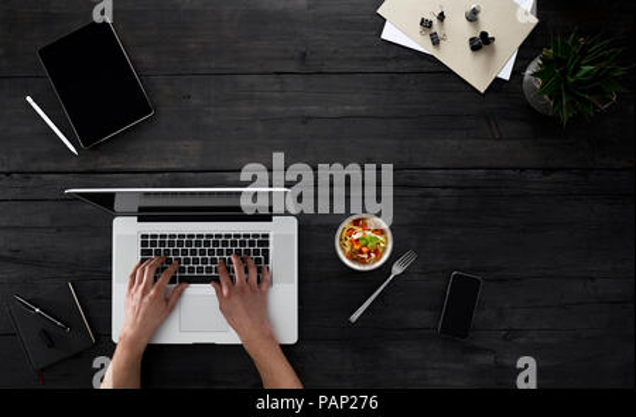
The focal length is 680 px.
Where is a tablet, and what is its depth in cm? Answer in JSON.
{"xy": [95, 82], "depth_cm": 139.7}
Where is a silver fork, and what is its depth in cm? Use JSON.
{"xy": [395, 273], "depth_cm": 142.1}
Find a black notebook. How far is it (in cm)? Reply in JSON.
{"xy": [51, 334], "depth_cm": 141.8}
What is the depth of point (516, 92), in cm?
144.0
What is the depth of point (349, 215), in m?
1.440
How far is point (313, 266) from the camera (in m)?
1.436
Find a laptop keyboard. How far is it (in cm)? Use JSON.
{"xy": [204, 253], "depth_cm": 141.9}
